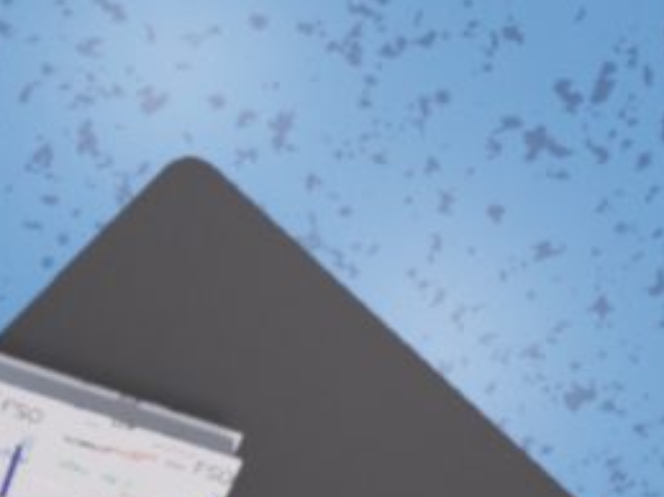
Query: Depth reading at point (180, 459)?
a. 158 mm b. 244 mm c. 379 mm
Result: b
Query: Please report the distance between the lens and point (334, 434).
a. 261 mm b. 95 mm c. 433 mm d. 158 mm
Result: a
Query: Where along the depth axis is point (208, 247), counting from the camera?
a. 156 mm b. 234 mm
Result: b
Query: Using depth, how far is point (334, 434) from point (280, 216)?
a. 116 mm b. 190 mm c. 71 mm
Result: c
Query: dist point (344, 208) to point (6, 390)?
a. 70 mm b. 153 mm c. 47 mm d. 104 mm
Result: d
